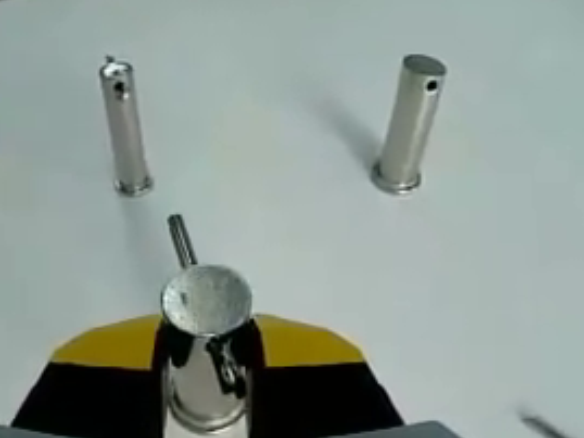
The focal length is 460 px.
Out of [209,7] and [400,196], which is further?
[209,7]

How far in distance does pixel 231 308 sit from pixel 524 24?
462 millimetres

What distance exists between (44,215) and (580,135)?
0.330m

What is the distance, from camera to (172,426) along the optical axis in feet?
0.443

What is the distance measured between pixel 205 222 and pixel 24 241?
0.080 metres

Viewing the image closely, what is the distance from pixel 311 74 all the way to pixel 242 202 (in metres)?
0.130

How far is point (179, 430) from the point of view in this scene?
135mm

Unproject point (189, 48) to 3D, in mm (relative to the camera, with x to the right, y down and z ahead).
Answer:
(-73, -124, 314)

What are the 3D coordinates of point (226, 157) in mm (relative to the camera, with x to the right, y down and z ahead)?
(-33, -31, 231)

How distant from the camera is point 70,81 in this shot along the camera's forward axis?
27.0cm

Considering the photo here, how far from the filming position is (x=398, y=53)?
1.092 ft

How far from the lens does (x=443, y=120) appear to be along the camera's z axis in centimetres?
27.2

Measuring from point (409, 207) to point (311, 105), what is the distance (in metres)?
0.094

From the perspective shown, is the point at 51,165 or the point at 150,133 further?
the point at 150,133

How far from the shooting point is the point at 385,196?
22.1 centimetres

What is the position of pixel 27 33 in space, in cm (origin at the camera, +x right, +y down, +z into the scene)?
(-22.3, -15.3, 32.0)

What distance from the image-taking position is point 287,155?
23.6 centimetres

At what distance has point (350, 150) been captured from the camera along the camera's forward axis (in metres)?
0.244

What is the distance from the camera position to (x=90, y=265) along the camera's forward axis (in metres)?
0.174

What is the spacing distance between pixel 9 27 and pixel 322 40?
10.98 inches

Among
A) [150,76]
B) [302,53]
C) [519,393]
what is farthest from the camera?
[302,53]

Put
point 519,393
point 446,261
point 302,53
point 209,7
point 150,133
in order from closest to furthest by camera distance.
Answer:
point 519,393, point 446,261, point 150,133, point 302,53, point 209,7

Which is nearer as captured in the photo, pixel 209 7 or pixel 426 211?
pixel 426 211
